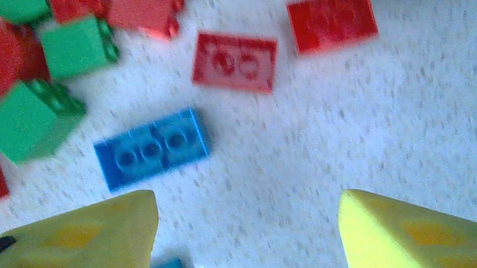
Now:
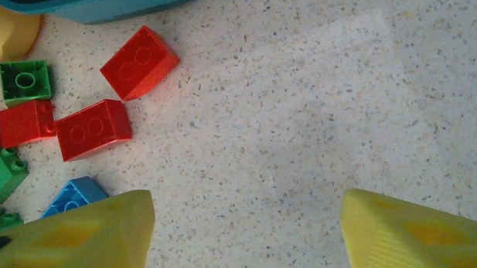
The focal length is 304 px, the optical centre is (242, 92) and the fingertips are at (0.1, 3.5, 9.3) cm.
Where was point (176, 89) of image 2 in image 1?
[342, 67]
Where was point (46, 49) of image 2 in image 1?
out of view
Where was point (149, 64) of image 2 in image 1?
[347, 30]
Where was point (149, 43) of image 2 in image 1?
[359, 7]
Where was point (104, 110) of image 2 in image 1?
[267, 50]
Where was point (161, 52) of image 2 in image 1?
[370, 26]
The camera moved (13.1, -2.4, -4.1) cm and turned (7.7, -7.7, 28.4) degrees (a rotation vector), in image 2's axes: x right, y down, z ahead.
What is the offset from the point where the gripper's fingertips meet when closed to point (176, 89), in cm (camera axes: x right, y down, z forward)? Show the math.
Match in image 1: (342, 67)
Lens distortion: small
Without the rotation = (342, 67) rotated by (-7.7, 7.7, -28.4) degrees = (371, 50)
Shift in x = 371 - 176 = 195 px
Pixels from centre = 371 - 242 = 129 px
Depth = (focal length · move right - pixels from centre · move ahead) / shift = (304 · 13.1 - 129 · (-4.1)) / 195 = (3982.4 - (-528.9)) / 195 = 4511.3 / 195 = 23.1 cm
Right of the camera = (x - centre x) · depth / focal length = (176 - 242) · 23.1 / 304 = -5.0 cm
Down from the camera = (y - centre y) · depth / focal length = (89 - 92) · 23.1 / 304 = -0.2 cm
Offset = (right, down, depth) - fingertips = (-5.0, -0.2, 23.1) - (0.1, 3.5, 9.3) = (-5.1, -3.7, 13.8) cm
If I closed now, would that point be between the fingertips? no
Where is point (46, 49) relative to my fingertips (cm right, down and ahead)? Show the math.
Match in image 1: out of view, so can't triangulate
Estimated depth ≈ 26.2 cm
Right of the camera ≈ -17.1 cm
Down from the camera ≈ -3.8 cm
Offset = (right, down, depth) - fingertips = (-17.1, -3.8, 26.2) - (0.1, 3.5, 9.3) = (-17.2, -7.3, 16.9) cm
If I closed now, would that point be between the fingertips? no
